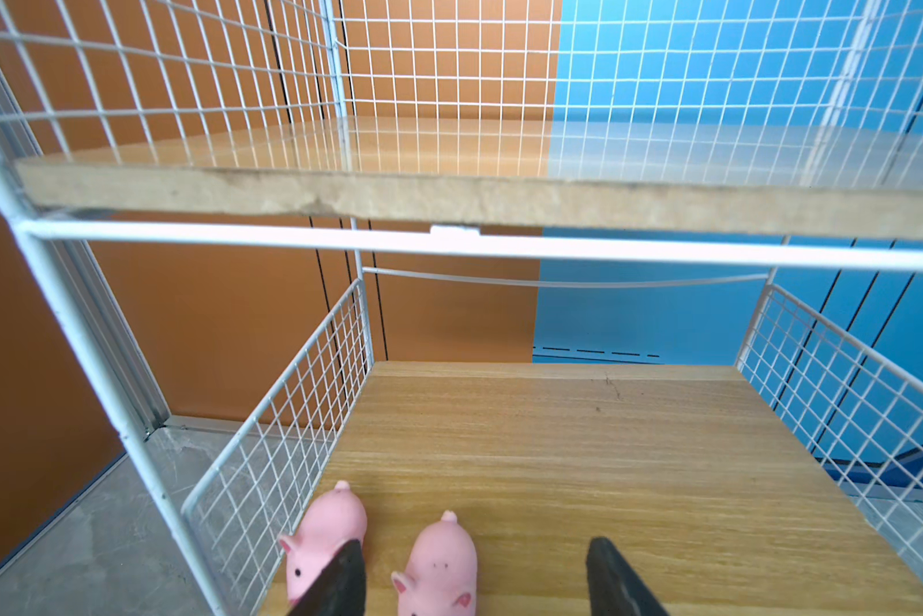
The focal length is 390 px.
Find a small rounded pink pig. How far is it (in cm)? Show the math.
Pixel: (437, 583)
Edges: (397, 590), (475, 590)
Span in pixels = 475 - 397 = 78 px
Physical span: about 3.1 cm
Distance = focal length * physical span / span in pixels = 390 * 3.1 / 78 = 15.5 cm
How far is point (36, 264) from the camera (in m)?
0.086
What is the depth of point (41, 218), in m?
0.082
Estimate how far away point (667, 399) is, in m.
0.275
